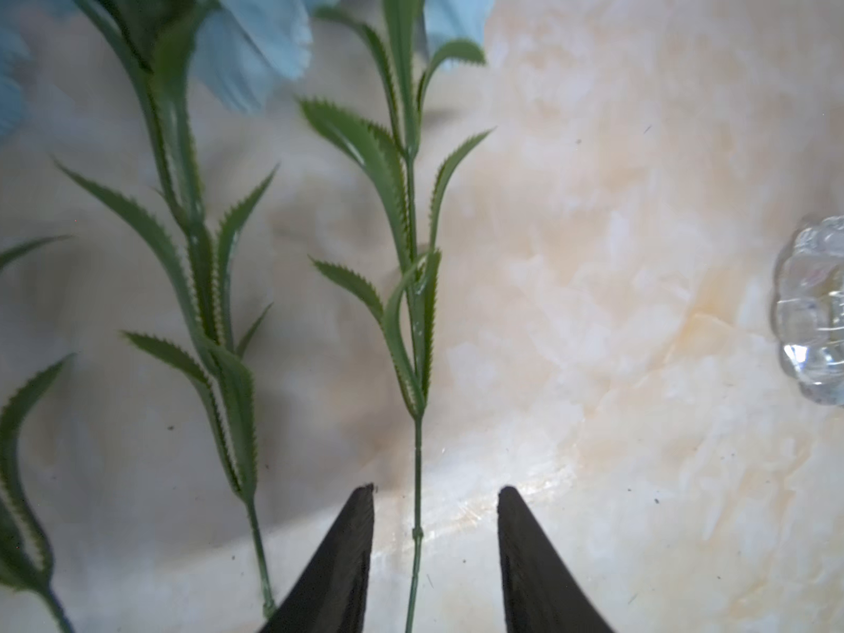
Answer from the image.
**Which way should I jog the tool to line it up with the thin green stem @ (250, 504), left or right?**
left

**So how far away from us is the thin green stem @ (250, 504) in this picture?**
11.0 cm

